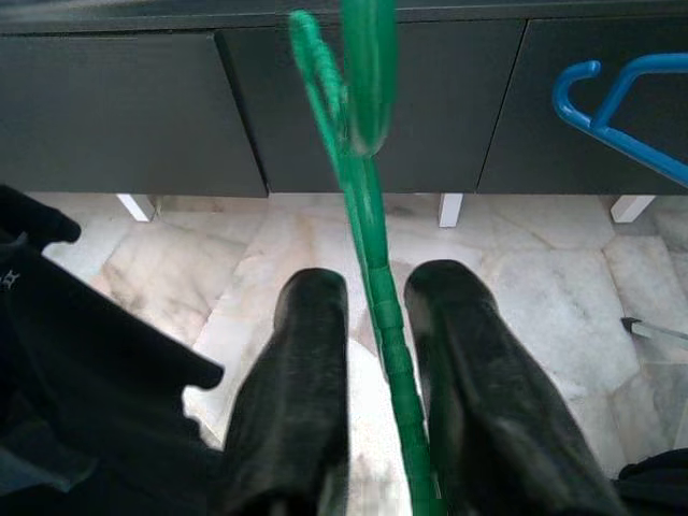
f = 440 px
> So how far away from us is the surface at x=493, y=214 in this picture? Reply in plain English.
The surface at x=493, y=214 sits about 39.5 inches away.
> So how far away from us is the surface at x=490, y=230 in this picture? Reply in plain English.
The surface at x=490, y=230 sits about 38.8 inches away.
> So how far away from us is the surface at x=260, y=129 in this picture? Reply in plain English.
The surface at x=260, y=129 sits about 26.6 inches away.
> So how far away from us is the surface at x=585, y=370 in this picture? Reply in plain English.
The surface at x=585, y=370 sits about 32.7 inches away.
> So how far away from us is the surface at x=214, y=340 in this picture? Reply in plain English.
The surface at x=214, y=340 sits about 35.5 inches away.
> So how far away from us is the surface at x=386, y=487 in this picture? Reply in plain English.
The surface at x=386, y=487 sits about 29.7 inches away.
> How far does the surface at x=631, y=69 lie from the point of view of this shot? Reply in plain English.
Close to 9.0 inches.
